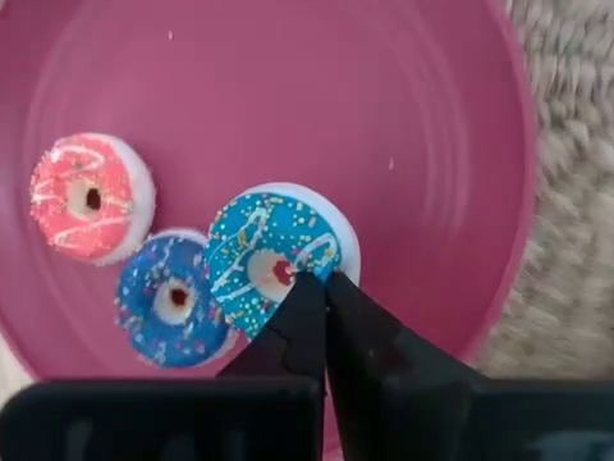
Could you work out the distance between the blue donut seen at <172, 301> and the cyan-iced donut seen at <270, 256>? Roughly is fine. 6 cm
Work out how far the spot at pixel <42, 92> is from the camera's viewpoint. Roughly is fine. 16 cm
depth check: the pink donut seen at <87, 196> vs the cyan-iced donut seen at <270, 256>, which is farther the pink donut
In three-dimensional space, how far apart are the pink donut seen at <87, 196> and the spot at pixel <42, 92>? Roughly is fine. 5 cm
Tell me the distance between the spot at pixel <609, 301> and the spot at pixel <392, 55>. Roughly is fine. 11 cm
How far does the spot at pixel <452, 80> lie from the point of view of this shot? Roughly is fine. 13 cm
